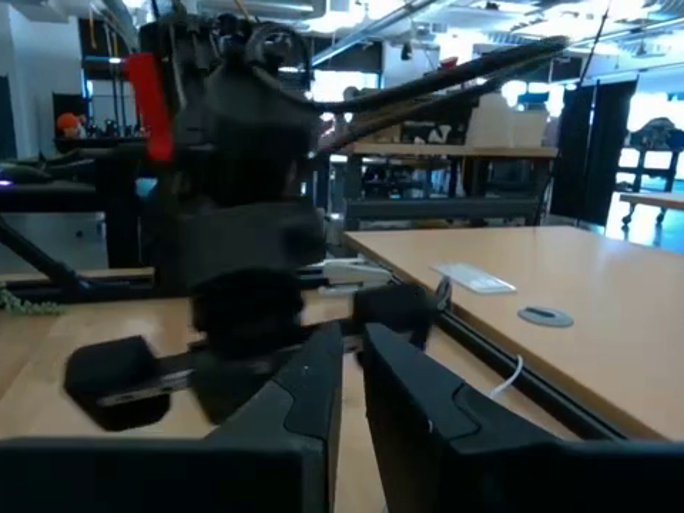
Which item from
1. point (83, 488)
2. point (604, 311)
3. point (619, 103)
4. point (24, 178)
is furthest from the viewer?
point (619, 103)

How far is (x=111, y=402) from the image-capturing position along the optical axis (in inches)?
9.19

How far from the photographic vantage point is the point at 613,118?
202.64 inches

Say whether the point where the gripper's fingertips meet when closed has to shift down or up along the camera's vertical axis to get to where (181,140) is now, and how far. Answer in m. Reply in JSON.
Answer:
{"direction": "up", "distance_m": 0.080}

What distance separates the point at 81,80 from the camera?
531.0cm

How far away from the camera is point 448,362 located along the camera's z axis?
547 millimetres

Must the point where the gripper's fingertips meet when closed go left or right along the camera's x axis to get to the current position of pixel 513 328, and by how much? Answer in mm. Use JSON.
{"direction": "right", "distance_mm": 231}

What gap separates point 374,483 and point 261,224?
0.239 m

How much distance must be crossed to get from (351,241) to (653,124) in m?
5.687

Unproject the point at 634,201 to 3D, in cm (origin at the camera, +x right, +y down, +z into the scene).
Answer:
(96.7, -18.2, 161.1)

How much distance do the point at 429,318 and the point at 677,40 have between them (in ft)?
23.278

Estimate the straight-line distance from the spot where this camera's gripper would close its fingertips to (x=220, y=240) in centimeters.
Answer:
12.2

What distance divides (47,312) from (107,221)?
45.7cm

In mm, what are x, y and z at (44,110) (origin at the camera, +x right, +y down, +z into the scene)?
(-3566, -1755, 5248)

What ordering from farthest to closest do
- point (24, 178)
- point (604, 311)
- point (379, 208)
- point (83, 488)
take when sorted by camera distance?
1. point (379, 208)
2. point (24, 178)
3. point (604, 311)
4. point (83, 488)

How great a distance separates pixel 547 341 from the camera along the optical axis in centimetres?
61.5

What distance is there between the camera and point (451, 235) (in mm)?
1270

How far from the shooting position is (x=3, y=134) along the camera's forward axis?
498.2 centimetres

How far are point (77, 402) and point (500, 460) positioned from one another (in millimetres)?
234

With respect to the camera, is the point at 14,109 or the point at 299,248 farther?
the point at 14,109

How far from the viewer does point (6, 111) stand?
508.7 cm

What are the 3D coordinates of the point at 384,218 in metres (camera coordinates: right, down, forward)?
(0.211, -0.196, 2.439)

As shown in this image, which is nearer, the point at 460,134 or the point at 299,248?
the point at 299,248

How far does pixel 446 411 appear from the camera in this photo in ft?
0.217

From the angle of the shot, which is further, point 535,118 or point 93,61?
point 93,61

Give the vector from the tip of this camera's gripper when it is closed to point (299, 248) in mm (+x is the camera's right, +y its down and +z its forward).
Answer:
(-22, -23, 114)

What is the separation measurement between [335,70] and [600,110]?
3091 mm
